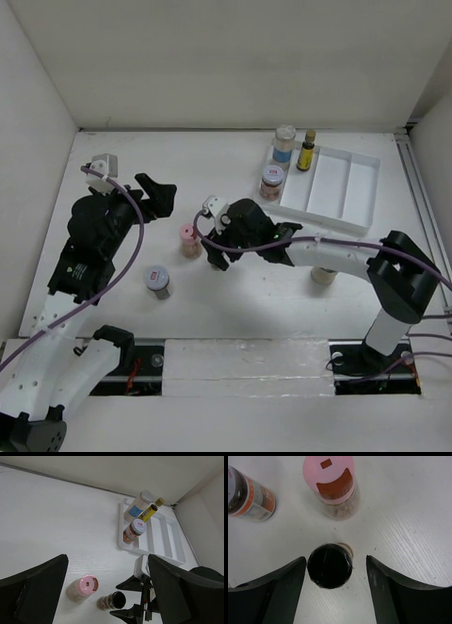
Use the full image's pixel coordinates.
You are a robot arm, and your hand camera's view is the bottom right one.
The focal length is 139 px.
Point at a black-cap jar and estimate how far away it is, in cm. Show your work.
Position in the image: (329, 565)
Edge pixels: (306, 565), (352, 565)
Size in pixels = 352 − 306 = 46 px
Real size ≈ 4.1 cm
Distance from the camera = focal length × real size ÷ size in pixels = 139 × 4.1 ÷ 46 = 12.4 cm
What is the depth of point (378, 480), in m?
0.216
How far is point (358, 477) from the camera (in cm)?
22.0
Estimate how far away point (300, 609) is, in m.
0.232
